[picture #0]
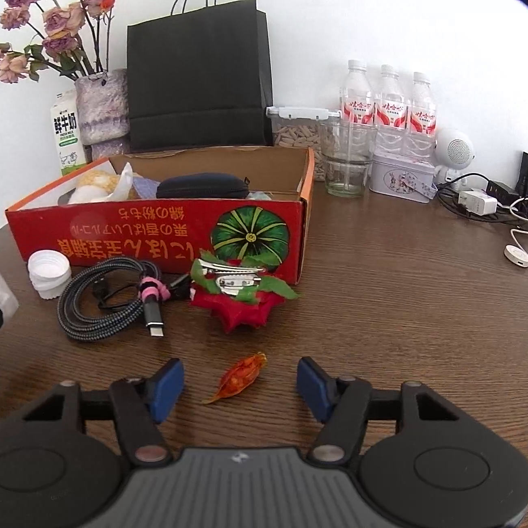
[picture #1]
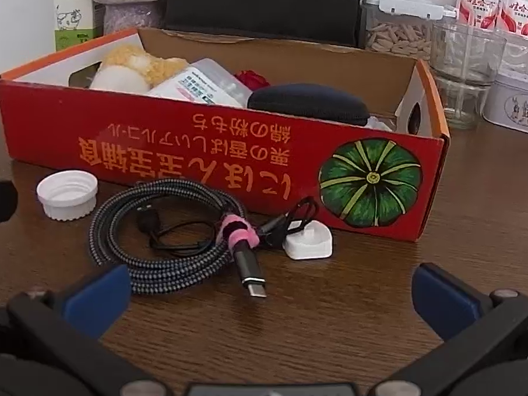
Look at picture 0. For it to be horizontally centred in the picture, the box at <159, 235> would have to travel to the right.
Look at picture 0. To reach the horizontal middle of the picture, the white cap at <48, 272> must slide right.
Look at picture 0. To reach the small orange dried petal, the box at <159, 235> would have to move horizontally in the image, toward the right.
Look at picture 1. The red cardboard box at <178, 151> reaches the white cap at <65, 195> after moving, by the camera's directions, 0.07 m to the left, 0.03 m down and 0.02 m back.
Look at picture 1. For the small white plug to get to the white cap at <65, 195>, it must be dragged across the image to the left.
